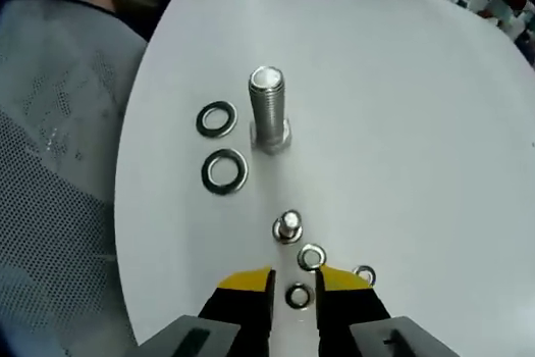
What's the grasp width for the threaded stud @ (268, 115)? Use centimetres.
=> about 1.9 cm
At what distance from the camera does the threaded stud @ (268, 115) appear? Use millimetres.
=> about 125 mm
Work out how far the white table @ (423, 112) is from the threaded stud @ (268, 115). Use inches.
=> about 6.6 in
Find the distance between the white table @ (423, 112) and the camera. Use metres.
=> about 0.183 m
